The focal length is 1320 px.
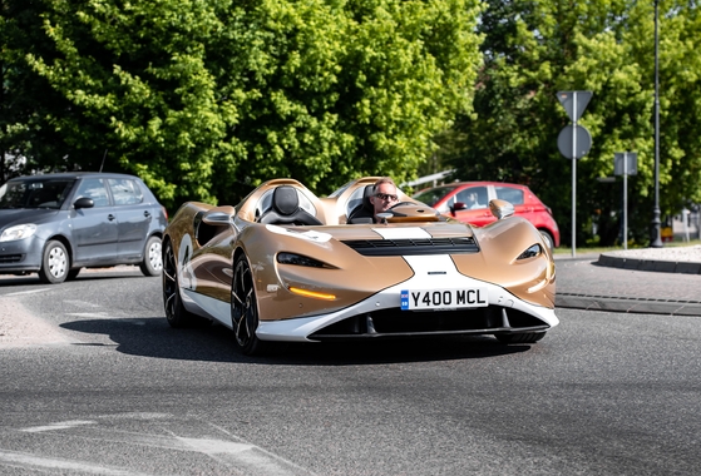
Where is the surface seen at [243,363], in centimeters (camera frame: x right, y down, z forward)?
(-70, 83, 875)

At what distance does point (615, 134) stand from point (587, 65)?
271 centimetres

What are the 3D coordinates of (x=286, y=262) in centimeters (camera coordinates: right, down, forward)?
(-42, 16, 875)

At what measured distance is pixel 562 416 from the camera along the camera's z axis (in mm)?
6496

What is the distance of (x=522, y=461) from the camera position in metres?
5.38

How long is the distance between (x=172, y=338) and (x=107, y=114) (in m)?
21.6

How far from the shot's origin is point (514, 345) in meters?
9.88

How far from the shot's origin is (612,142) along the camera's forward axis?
156ft

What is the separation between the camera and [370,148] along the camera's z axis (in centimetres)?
3704

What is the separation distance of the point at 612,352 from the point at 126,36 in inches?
924

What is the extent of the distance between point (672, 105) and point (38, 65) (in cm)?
2742

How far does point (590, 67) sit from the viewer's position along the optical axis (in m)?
48.2

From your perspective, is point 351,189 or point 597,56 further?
point 597,56

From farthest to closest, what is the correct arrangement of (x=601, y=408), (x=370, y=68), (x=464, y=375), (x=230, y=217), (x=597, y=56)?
(x=597, y=56) → (x=370, y=68) → (x=230, y=217) → (x=464, y=375) → (x=601, y=408)

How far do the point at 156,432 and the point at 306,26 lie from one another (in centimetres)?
2786

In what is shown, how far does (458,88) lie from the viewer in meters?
43.8

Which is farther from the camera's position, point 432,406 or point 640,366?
point 640,366

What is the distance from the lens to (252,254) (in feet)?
29.5

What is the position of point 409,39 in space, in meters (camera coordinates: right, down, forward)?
(1.72, -5.80, 38.61)

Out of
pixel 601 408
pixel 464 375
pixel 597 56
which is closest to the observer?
pixel 601 408

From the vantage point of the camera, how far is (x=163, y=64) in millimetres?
31624

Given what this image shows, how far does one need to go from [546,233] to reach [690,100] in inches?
966

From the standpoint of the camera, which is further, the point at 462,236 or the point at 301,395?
the point at 462,236
